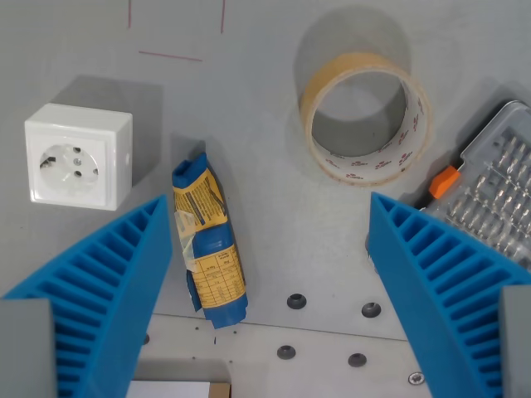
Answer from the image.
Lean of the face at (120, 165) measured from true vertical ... 5°
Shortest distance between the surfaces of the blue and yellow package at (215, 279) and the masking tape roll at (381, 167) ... 7.8 centimeters
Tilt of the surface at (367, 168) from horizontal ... 90°
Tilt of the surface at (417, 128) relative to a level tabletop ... 88°
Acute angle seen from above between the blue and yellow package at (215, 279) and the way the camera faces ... 9°
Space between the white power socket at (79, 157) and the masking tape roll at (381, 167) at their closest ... 12.4 centimeters
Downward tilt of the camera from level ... 65°
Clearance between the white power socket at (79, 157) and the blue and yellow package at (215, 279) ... 3.5 centimeters
